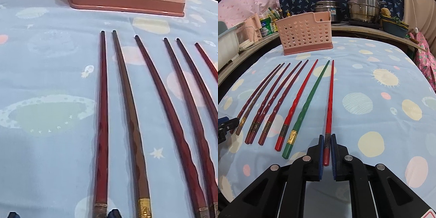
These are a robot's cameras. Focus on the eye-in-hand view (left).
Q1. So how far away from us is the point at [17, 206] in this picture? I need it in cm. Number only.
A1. 11.5

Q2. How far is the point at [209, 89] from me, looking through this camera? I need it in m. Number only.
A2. 0.219

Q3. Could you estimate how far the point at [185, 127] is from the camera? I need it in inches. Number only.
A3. 7.0

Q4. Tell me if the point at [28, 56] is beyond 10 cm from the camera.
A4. yes

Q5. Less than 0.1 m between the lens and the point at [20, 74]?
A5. no

